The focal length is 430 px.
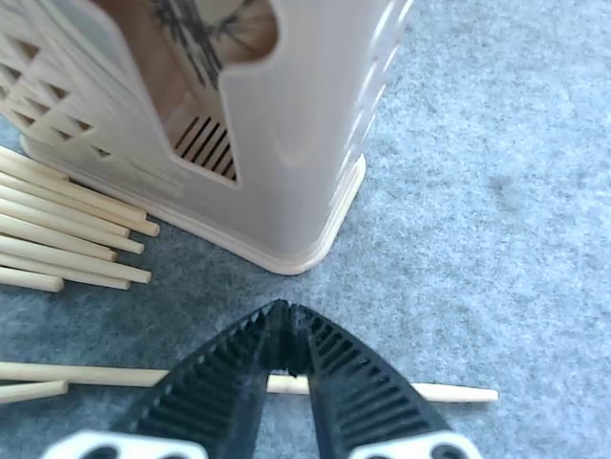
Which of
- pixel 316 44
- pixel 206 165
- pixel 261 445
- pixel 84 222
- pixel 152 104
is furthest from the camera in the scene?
pixel 84 222

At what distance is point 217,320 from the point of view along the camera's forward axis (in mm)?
163

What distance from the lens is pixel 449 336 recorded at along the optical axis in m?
0.168

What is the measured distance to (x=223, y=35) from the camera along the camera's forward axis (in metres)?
0.078

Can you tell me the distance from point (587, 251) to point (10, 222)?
9.32 inches

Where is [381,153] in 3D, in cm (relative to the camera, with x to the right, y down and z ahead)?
(3.0, -3.6, 20.0)

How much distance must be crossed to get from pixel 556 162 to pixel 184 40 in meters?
0.185

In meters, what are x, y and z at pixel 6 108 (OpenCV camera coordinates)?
(-0.104, -0.041, 0.144)

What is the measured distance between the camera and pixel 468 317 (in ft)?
0.562

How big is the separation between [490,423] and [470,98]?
15.0 cm

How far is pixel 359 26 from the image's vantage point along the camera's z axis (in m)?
0.073

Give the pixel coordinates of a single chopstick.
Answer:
[449, 390]

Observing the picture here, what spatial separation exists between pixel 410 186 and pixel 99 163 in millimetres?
128

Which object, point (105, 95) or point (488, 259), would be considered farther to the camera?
point (488, 259)

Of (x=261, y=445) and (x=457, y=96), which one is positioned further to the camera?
(x=457, y=96)

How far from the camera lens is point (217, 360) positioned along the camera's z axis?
0.098 metres

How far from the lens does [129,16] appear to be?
0.084 metres

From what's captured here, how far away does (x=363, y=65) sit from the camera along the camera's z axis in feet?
0.282
